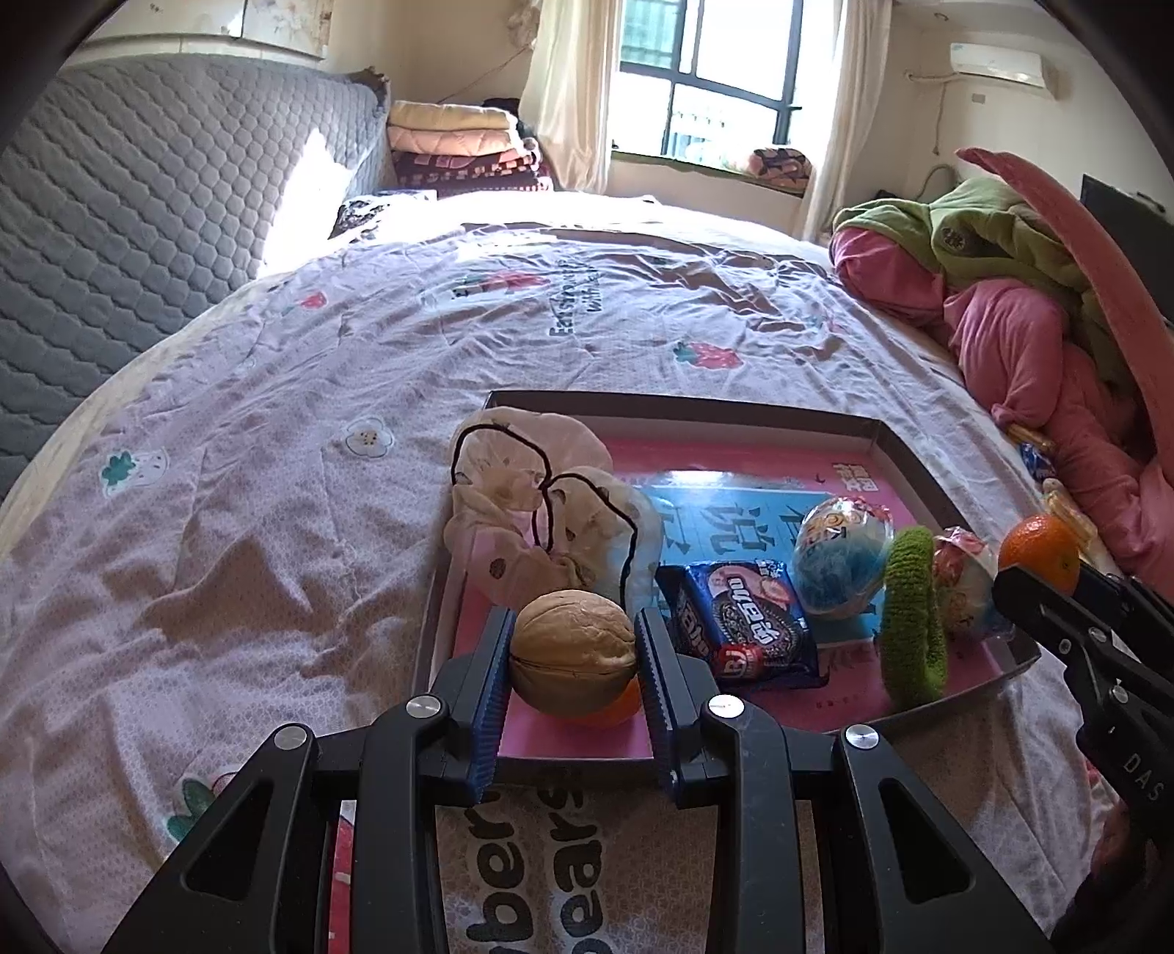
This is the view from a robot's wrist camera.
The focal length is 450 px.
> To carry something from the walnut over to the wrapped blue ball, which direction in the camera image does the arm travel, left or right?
right
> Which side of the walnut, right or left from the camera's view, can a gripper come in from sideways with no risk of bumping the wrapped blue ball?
left
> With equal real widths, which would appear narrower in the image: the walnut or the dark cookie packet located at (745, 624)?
the dark cookie packet
